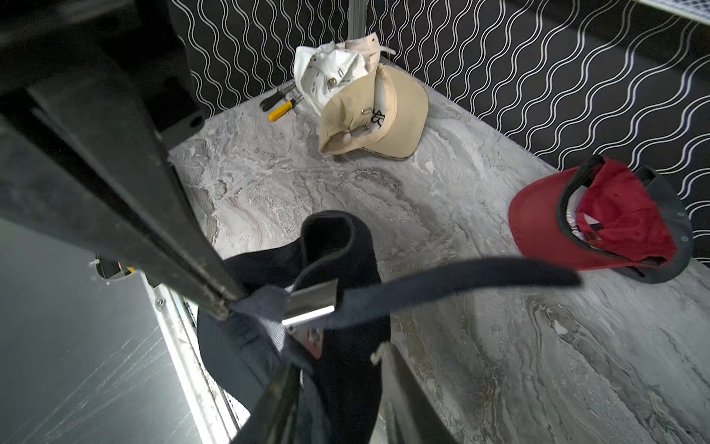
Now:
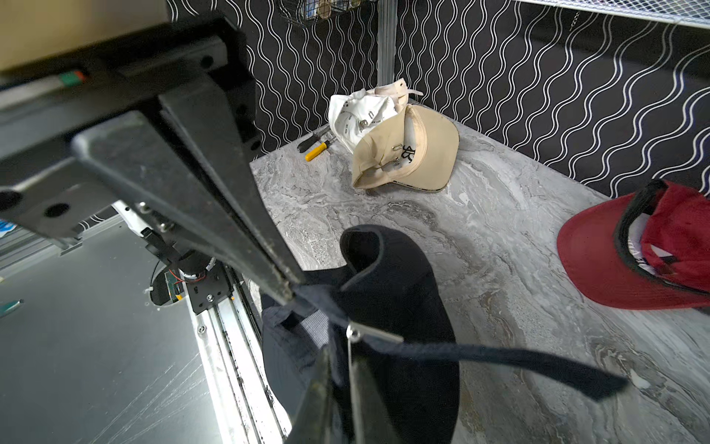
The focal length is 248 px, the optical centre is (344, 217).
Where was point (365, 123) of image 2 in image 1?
[334, 81]
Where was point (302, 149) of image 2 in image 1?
[265, 107]
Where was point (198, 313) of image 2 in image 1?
[154, 286]
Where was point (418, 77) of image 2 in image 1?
[391, 32]
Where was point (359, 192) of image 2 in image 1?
[327, 158]
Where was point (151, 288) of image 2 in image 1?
[97, 260]
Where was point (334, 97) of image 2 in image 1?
[300, 49]
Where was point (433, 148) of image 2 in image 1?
[402, 114]
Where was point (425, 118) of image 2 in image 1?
[396, 81]
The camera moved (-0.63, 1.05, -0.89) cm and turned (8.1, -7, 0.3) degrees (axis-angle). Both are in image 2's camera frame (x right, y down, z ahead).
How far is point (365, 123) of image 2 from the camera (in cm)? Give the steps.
Match in image 1: (334, 81)
Lens distortion: small, but non-square pixels can throw off triangulation
Estimated depth ≈ 70.3 cm
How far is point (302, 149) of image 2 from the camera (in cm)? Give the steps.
Match in image 1: (265, 107)
Lens distortion: small, but non-square pixels can throw off triangulation
Estimated depth ≈ 71.7 cm
